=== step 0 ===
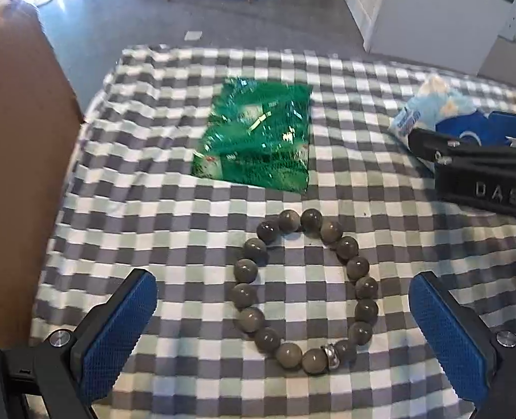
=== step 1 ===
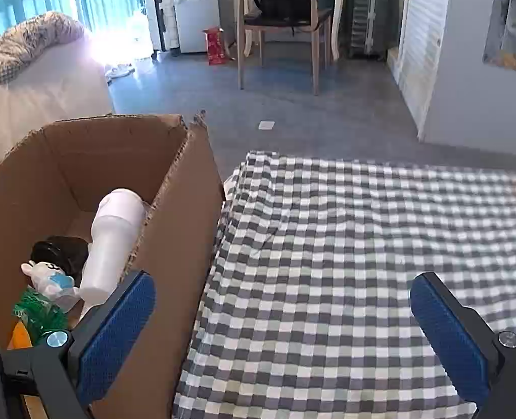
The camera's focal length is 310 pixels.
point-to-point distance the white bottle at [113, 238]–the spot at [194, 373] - 4.6 inches
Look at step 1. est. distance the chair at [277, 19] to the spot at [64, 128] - 57.2 inches
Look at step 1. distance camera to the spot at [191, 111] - 65.0 inches
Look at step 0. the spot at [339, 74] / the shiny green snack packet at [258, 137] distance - 4.1 inches
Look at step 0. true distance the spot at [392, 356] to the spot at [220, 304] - 3.5 inches
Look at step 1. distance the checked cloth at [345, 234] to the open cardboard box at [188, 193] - 6.3 inches
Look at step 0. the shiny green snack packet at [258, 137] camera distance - 7.1 inches
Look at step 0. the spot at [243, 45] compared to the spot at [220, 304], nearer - the spot at [220, 304]
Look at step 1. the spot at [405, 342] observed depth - 8.7 inches
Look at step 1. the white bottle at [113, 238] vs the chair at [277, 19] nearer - the white bottle
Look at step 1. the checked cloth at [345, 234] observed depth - 12.1 inches
